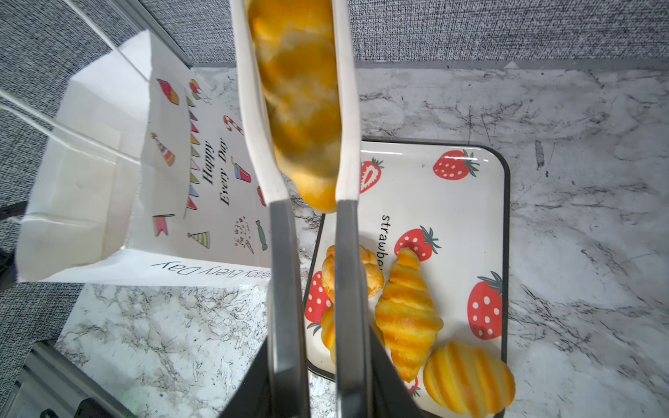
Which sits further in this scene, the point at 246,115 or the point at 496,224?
the point at 496,224

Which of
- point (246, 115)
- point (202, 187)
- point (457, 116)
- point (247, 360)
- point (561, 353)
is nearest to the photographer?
point (246, 115)

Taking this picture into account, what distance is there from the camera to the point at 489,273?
12.47 inches

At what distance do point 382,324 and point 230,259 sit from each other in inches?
8.14

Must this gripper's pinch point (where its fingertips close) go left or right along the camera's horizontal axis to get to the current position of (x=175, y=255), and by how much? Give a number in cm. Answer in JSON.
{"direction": "left", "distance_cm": 11.9}

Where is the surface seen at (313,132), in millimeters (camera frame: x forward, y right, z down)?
(97, -5, -27)

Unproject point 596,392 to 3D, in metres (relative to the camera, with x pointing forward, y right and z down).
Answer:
(0.261, 0.303, 0.200)

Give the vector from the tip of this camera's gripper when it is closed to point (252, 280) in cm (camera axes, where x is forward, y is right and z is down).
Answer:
(26.7, -11.0, 6.5)

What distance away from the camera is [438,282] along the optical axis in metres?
0.334

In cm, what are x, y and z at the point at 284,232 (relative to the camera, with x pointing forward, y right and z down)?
(6.7, -1.1, 0.8)

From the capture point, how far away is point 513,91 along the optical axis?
389mm

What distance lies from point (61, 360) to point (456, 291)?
2.532ft

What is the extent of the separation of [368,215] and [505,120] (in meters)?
0.263

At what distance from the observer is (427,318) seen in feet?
0.932

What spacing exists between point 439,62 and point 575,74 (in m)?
0.205

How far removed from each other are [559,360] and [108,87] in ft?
2.003

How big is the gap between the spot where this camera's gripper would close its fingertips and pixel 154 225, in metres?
0.154

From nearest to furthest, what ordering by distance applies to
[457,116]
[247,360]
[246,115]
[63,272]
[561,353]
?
[246,115] → [63,272] → [561,353] → [247,360] → [457,116]

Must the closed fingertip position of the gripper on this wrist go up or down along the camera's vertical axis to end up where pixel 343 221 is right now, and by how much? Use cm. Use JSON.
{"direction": "up", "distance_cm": 4.5}

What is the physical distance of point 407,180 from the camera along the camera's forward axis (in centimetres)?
38.9

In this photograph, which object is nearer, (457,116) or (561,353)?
(561,353)

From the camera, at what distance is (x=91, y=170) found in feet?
0.844

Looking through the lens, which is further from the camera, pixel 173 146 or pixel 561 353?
pixel 561 353

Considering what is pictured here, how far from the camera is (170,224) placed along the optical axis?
0.191 meters

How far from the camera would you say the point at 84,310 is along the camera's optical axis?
50.8 centimetres

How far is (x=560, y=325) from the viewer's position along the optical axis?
0.936 ft

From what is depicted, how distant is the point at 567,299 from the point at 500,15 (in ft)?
1.337
